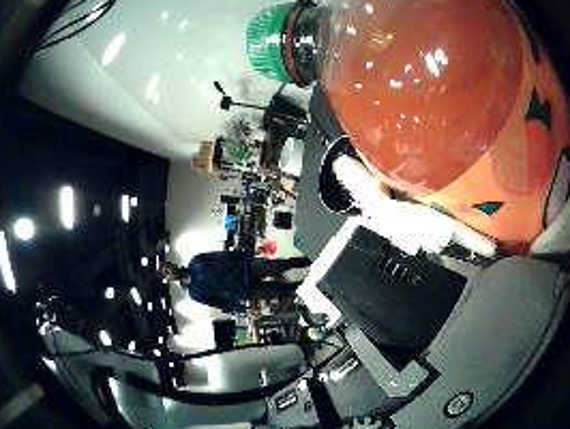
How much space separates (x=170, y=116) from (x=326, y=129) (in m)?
1.897

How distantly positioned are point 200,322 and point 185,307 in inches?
34.50

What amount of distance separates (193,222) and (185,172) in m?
1.884

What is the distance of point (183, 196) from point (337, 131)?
21.054 ft

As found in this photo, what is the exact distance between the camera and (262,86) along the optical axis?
0.875 metres

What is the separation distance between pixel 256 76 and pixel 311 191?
0.796m

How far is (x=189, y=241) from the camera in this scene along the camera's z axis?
225.68 inches

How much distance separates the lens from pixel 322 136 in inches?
17.56

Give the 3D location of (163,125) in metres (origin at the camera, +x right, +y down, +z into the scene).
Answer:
(-1.680, -1.165, 1.707)

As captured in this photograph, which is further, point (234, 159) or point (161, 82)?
point (234, 159)

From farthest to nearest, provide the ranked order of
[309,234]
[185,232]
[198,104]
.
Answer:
[185,232]
[198,104]
[309,234]

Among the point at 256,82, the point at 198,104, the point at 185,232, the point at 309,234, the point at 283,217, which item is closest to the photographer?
the point at 309,234

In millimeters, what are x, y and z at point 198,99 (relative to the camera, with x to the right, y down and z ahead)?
(-758, -956, 1086)

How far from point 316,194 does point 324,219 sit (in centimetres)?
12.3

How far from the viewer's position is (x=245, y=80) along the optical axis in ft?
2.677

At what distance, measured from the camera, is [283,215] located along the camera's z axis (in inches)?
149.29

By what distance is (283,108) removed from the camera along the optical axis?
3.469 feet

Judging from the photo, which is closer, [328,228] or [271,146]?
[328,228]

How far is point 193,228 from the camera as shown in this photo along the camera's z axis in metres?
5.732

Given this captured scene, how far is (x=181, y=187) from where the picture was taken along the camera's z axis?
5.483 metres

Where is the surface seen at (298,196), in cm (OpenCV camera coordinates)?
(6.8, -8.9, 79.9)

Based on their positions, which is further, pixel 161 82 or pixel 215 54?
pixel 161 82

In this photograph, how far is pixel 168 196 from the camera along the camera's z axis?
17.678 ft
